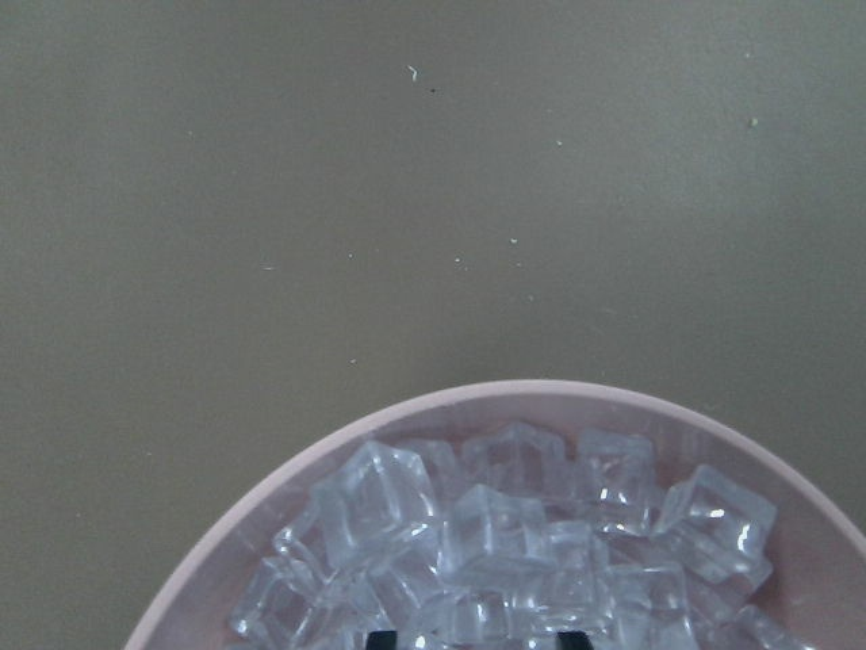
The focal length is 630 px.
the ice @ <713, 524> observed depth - 0.164 meters.
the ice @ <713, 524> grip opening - 0.030 meters.
